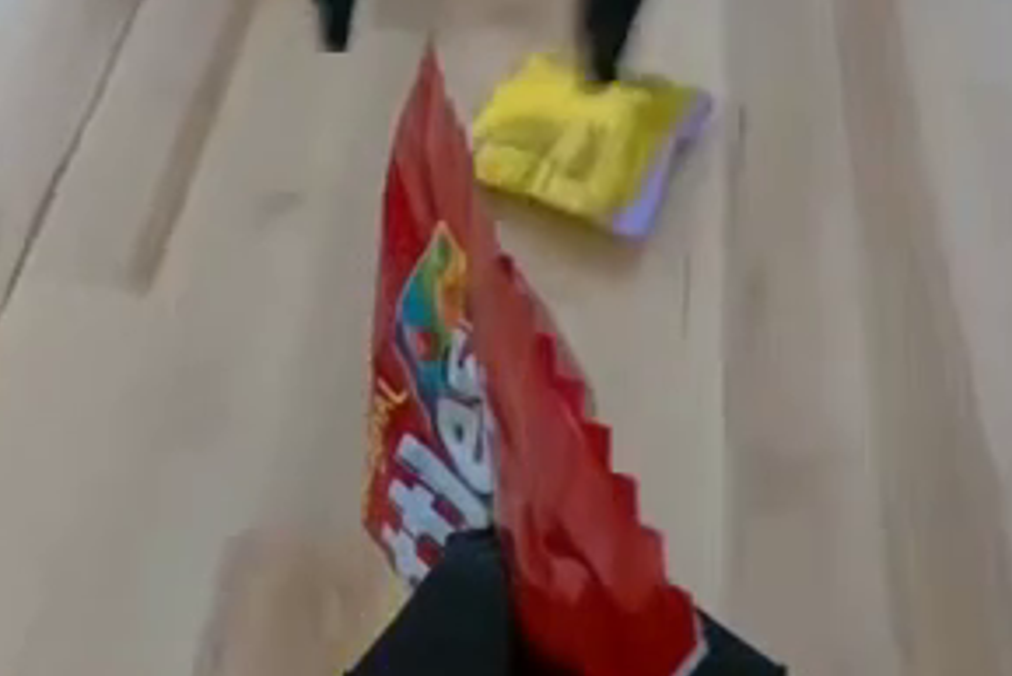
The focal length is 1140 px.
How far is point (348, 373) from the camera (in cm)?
33.8
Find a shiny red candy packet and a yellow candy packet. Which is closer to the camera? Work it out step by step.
Shiny red candy packet: pixel (491, 446), depth ≈ 10.0 cm
Yellow candy packet: pixel (576, 141), depth ≈ 37.0 cm
Compare the depths: 10.0 < 37.0
Closer: shiny red candy packet
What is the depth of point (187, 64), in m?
0.416
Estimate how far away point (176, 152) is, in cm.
39.1
